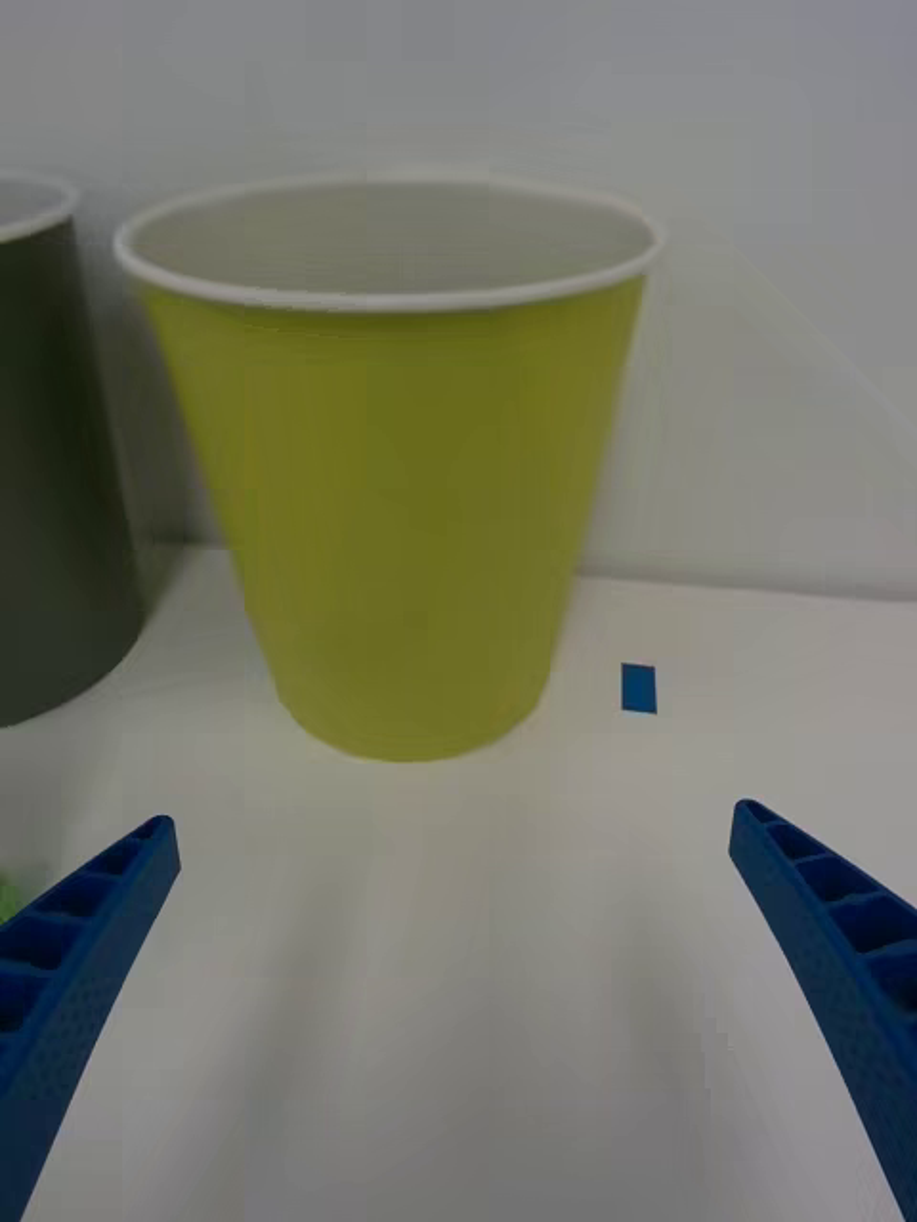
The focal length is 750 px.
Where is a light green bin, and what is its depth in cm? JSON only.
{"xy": [394, 478], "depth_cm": 26.1}
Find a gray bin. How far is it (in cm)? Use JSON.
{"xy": [50, 459], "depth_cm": 33.1}
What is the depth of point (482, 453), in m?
0.260
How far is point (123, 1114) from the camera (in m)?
0.252
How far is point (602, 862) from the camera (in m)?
0.330
